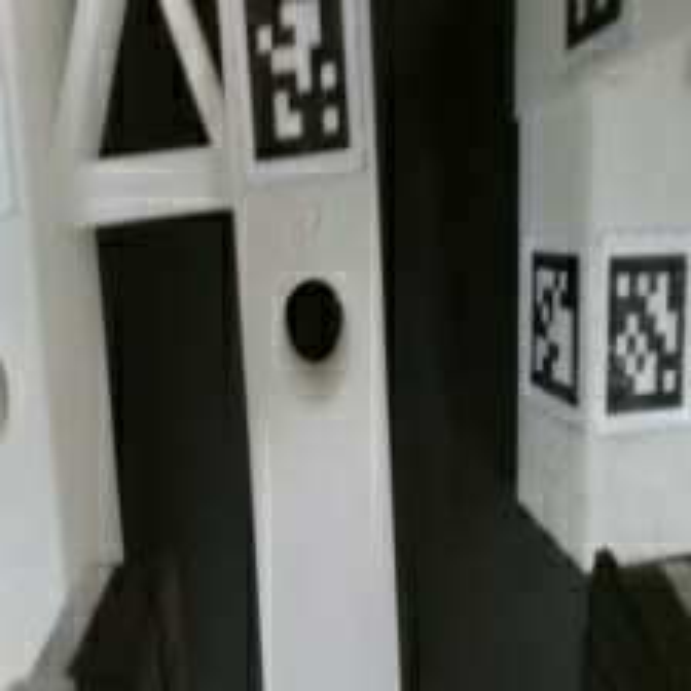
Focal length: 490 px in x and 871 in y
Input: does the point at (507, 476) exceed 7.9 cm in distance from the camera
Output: Yes.
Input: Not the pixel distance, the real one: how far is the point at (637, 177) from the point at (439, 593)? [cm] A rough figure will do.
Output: ~8 cm
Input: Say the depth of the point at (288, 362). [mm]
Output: 113 mm or so.
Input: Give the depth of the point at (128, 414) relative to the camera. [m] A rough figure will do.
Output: Looks like 0.13 m.
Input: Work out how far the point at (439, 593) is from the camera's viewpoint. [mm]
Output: It's about 141 mm away.
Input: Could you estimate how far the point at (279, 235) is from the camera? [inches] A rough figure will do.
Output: I'd estimate 4 in.
